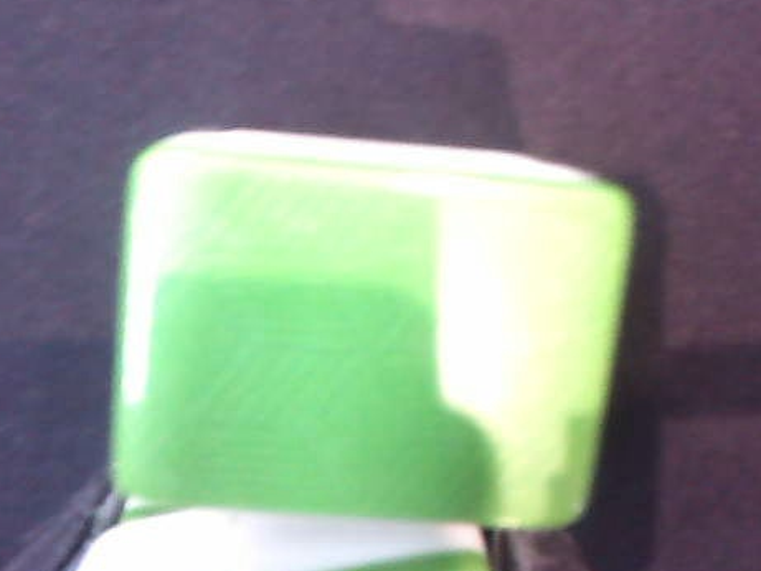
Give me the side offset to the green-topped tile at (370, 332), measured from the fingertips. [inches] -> 0.3 in to the right, approximately.
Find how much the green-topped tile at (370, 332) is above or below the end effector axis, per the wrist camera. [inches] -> Approximately 1.4 in up.
